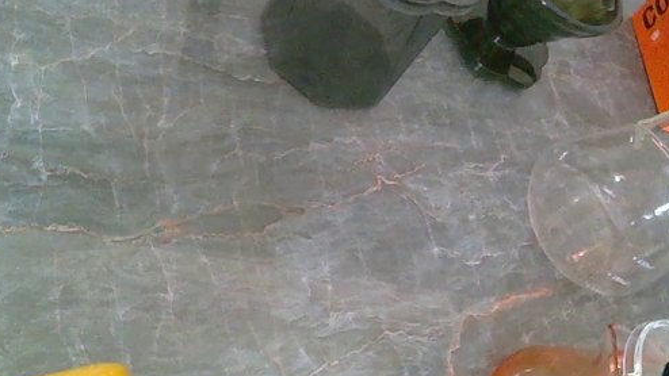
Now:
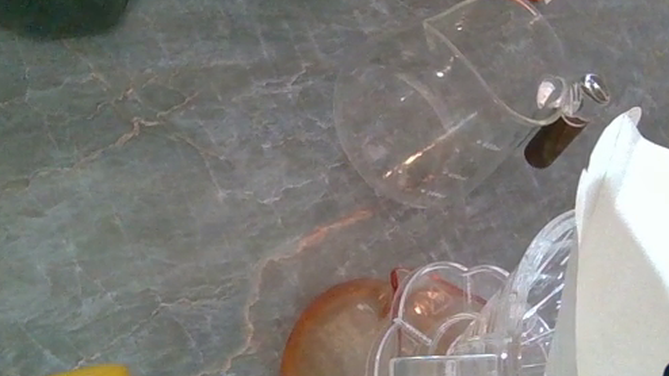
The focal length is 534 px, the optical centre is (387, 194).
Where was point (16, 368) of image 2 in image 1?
[280, 357]
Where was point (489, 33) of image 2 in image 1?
out of view
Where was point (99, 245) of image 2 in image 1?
[346, 271]
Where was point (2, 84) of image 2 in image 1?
[295, 135]
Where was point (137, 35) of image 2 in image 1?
[385, 114]
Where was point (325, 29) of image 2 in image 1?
[519, 130]
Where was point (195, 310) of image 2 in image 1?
[410, 343]
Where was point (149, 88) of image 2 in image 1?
[390, 155]
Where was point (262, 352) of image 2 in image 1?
out of view
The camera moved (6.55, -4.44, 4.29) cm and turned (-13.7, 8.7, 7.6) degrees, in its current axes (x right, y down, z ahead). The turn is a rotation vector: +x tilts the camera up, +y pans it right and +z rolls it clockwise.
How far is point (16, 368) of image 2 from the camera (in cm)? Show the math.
Same point in image 1: (280, 357)
Lens distortion: small
With the camera's turn undone = (280, 357) rotated by (13.7, -8.7, -7.6) degrees = (214, 246)
Shift in x = 214 - 16 = 198 px
Pixels from centre = 214 - 387 = -173 px
Depth = (focal length * move right - pixels from centre * move ahead) / shift = (534 * 6.55 - (-173) * 4.29) / 198 = (3497.7 - (-742.17)) / 198 = 4239.87 / 198 = 21.4 cm
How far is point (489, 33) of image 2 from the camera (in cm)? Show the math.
Same point in image 1: out of view, so can't triangulate
Depth by eye ~ 27.0 cm
